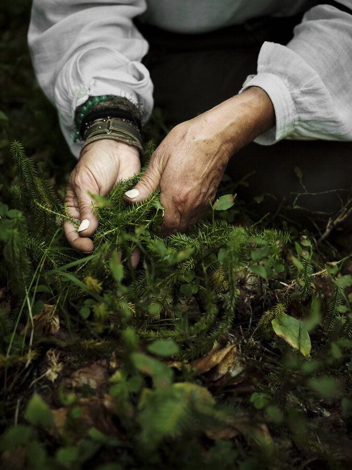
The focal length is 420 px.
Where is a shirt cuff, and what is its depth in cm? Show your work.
Pixel: (278, 105)
Opposite edges: (267, 73), (282, 138)
Apparent size = √((282 − 267)² + (138 − 73)²) = 67 px
Physical size ≈ 7.7 cm
Depth = focal length × physical size ÷ apparent size = 420 × 7.7 ÷ 67 = 48.3 cm
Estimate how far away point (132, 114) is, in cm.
53.9
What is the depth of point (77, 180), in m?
0.46
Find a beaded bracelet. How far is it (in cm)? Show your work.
Pixel: (86, 110)
Opposite edges: (73, 141), (103, 94)
Apparent size = √((103 − 73)² + (141 − 94)²) = 56 px
Physical size ≈ 6.8 cm
Depth = focal length × physical size ÷ apparent size = 420 × 6.8 ÷ 56 = 51.0 cm
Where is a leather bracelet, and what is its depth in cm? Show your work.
Pixel: (113, 132)
Opposite edges: (86, 129), (140, 135)
Apparent size = √((140 − 86)² + (135 − 129)²) = 54 px
Physical size ≈ 6.5 cm
Depth = focal length × physical size ÷ apparent size = 420 × 6.5 ÷ 54 = 50.6 cm
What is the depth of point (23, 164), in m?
0.43
